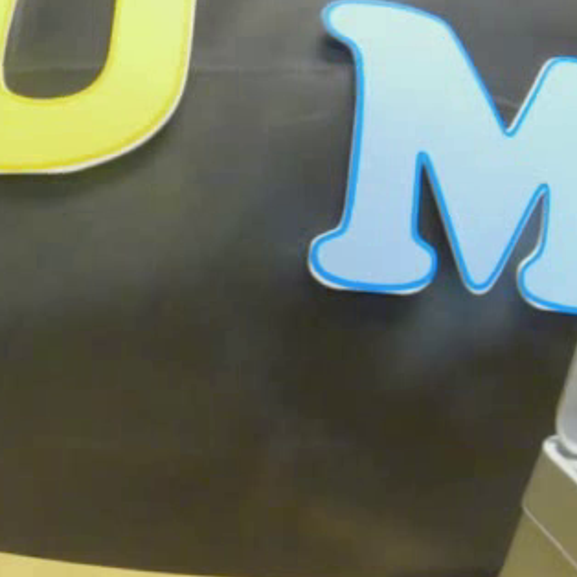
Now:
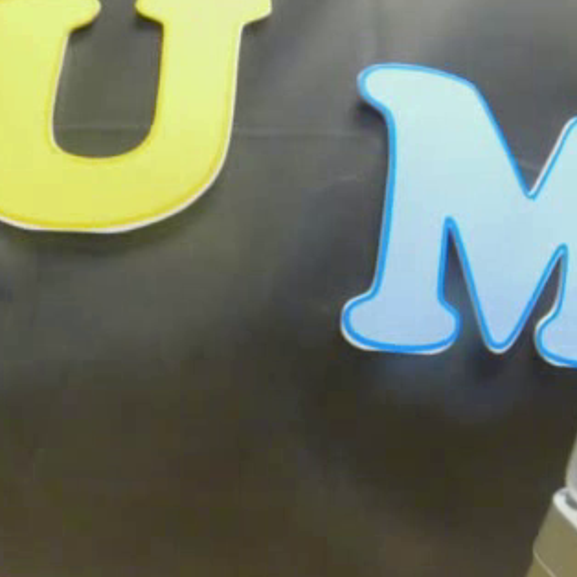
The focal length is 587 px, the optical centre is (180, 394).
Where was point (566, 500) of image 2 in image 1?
[558, 449]
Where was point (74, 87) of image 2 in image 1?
[26, 31]
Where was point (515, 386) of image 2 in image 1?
[497, 330]
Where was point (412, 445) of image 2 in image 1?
[389, 394]
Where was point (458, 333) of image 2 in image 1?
[435, 272]
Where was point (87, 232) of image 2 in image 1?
[38, 173]
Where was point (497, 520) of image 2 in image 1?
[482, 473]
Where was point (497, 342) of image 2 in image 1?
[476, 282]
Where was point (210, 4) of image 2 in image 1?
out of view
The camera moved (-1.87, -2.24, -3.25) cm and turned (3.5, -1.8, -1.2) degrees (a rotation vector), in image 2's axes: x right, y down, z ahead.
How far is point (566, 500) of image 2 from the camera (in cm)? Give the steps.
In image 1: (558, 449)
Lens distortion: too large to triangulate
Depth by eye ≈ 37.7 cm
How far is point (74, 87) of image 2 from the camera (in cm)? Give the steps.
In image 1: (26, 31)
Lens distortion: too large to triangulate
Depth by eye ≈ 52.9 cm
